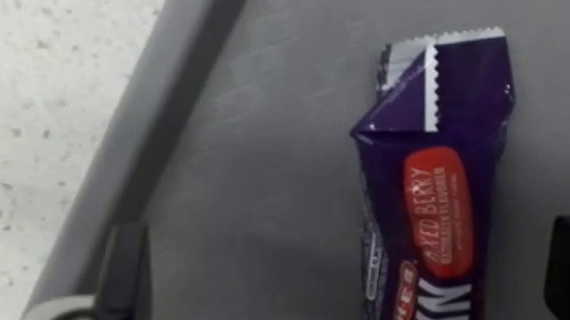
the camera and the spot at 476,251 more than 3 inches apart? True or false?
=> true
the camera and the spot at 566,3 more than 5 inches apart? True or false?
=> true
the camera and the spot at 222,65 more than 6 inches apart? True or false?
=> true
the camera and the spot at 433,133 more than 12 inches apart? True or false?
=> false
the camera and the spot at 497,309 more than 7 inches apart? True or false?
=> true
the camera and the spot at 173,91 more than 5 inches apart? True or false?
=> true
